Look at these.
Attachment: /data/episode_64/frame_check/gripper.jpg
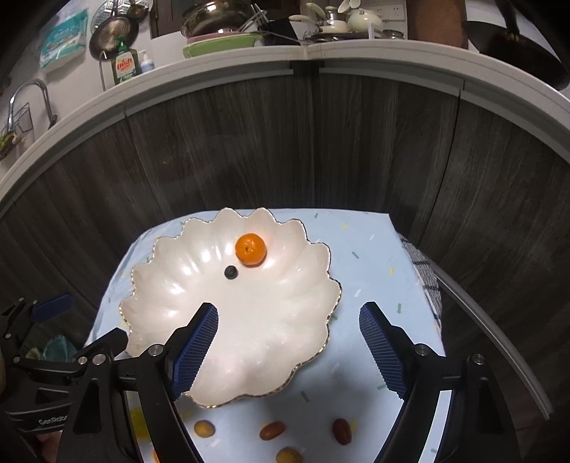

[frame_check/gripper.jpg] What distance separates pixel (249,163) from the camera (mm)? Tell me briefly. The scene depth at pixel (249,163) is 525 mm.
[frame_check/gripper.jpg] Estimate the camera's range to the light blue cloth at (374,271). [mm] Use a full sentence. The estimated depth of the light blue cloth at (374,271) from the camera is 317 mm.
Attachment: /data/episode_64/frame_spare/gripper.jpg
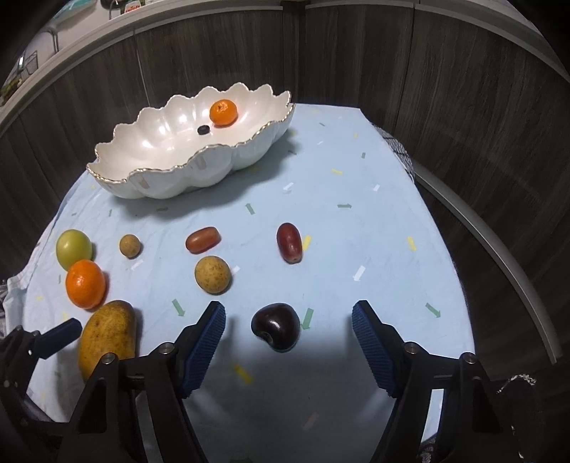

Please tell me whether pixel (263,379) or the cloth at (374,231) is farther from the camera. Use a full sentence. In terms of distance to the camera, between pixel (263,379) and the cloth at (374,231) the larger belongs to the cloth at (374,231).
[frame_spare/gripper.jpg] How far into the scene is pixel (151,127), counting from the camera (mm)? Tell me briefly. From the lens, pixel (151,127) is about 285 mm away.
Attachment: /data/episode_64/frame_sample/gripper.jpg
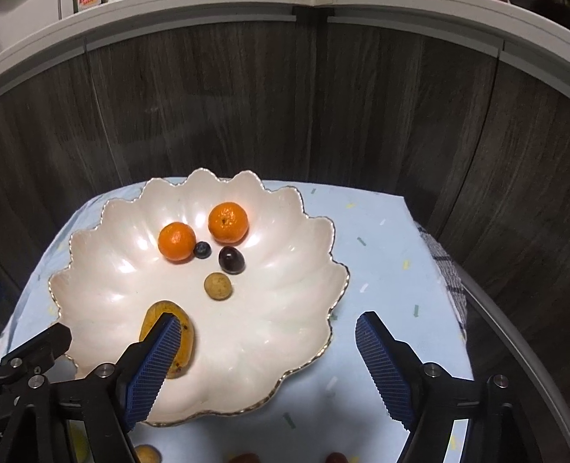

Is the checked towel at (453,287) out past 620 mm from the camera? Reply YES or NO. NO.
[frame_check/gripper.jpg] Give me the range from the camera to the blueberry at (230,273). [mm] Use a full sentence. From where the picture was taken, the blueberry at (230,273) is about 319 mm away.
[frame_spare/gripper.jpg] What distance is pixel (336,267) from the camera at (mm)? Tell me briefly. The z-distance from the camera to pixel (336,267) is 164 mm.
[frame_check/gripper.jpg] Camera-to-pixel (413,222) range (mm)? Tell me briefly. The range from the camera to pixel (413,222) is 384 mm.
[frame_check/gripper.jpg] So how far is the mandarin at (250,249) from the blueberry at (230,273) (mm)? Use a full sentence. The direct distance between the mandarin at (250,249) and the blueberry at (230,273) works out to 48 mm.
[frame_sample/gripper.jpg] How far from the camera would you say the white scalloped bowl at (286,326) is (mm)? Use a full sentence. The z-distance from the camera to the white scalloped bowl at (286,326) is 230 mm.
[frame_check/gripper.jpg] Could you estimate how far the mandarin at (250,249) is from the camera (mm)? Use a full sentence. From where the picture was taken, the mandarin at (250,249) is about 315 mm away.
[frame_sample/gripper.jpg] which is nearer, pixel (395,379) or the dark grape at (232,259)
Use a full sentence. Comparing how far pixel (395,379) and the dark grape at (232,259) are from the camera, the nearer is pixel (395,379).
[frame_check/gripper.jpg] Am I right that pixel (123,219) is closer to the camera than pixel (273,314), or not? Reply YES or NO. NO.
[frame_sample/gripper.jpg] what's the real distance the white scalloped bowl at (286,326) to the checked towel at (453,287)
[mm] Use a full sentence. The direct distance between the white scalloped bowl at (286,326) and the checked towel at (453,287) works out to 216 mm.
